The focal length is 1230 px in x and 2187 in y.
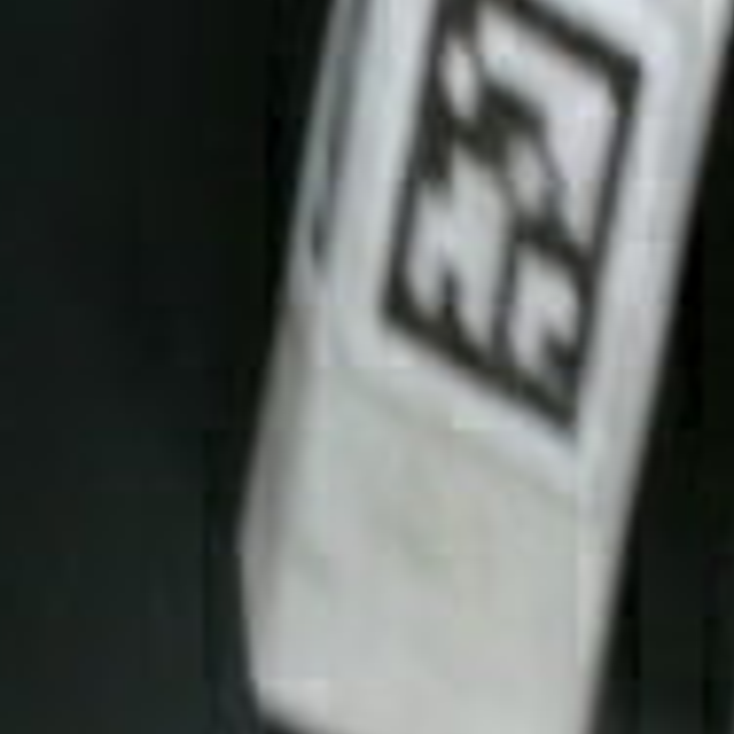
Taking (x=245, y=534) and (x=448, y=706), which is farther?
(x=245, y=534)

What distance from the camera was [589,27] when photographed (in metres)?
0.12

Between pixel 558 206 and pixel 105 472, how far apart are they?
54mm

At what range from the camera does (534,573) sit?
0.12 m

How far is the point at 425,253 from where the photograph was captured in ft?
0.38

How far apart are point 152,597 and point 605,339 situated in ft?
0.18

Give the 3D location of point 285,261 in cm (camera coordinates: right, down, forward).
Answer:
(-0.9, -0.7, 13.8)

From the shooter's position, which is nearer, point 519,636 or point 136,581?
point 519,636

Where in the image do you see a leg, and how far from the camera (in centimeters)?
[472, 245], 11.5 centimeters

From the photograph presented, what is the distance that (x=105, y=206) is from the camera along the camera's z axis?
0.14m

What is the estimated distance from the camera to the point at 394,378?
115mm

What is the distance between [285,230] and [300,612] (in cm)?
3.2

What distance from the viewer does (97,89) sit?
0.13 metres

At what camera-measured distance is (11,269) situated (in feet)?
0.44

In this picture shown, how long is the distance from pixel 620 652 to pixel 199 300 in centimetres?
5.5

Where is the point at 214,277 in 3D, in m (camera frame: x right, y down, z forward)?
(-0.017, -0.006, 0.137)

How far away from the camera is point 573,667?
11.9 centimetres
